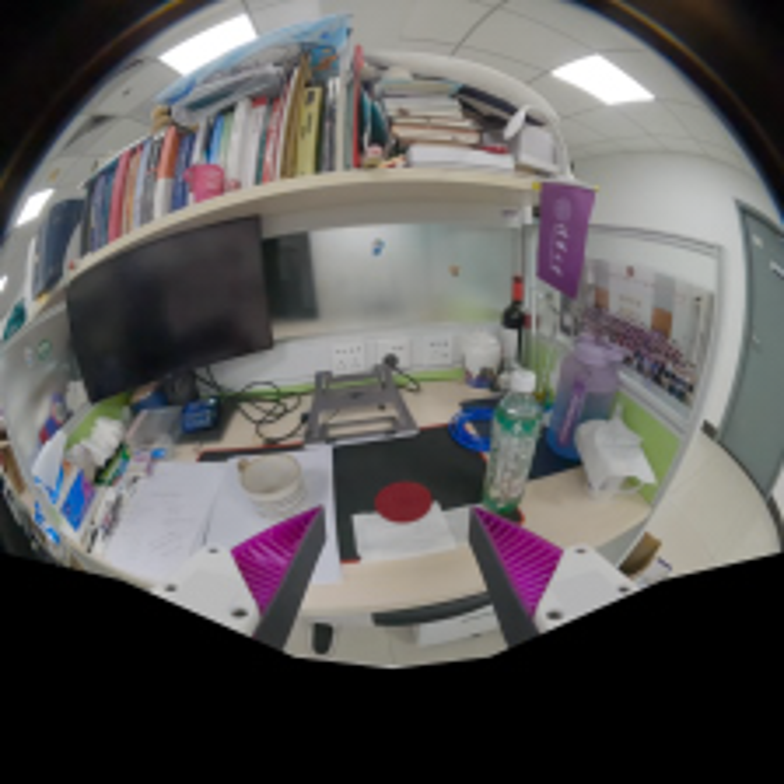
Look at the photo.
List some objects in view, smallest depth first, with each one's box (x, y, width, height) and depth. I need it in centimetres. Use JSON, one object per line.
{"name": "green plastic bottle", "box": [483, 371, 59, 151], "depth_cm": 32.9}
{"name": "purple banner", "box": [539, 182, 56, 116], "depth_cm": 38.0}
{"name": "white paper sheet", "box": [105, 462, 123, 119], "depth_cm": 38.7}
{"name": "white paper sheet", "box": [354, 504, 101, 56], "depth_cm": 39.3}
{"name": "white paper sheet", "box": [203, 448, 140, 136], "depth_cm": 40.9}
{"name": "red round coaster", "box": [374, 483, 60, 39], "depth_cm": 44.6}
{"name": "black desk mat", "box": [200, 427, 374, 137], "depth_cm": 50.1}
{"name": "dark wine bottle", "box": [500, 276, 25, 92], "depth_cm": 70.4}

